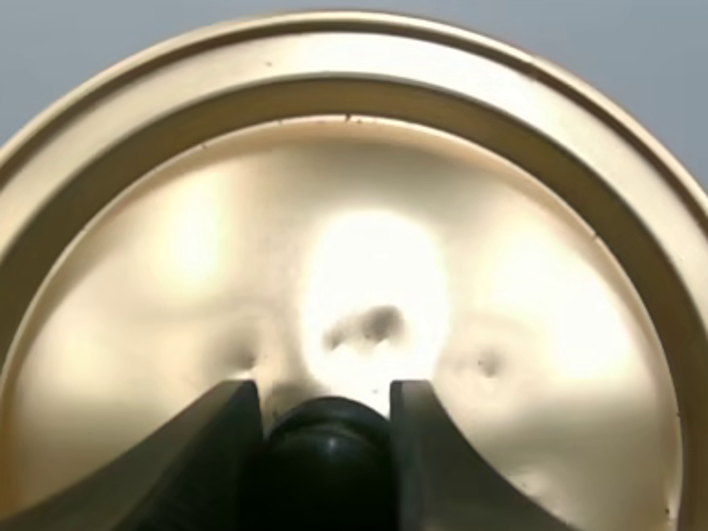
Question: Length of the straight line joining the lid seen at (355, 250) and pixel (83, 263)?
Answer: 0.058 meters

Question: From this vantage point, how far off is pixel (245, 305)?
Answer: 0.151 meters

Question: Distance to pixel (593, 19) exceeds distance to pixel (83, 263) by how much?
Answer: 0.221 meters

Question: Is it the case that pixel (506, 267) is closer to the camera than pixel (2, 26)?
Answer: Yes

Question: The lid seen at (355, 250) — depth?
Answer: 0.150 meters

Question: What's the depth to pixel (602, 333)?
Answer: 0.145 meters

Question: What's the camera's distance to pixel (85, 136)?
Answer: 0.153 meters

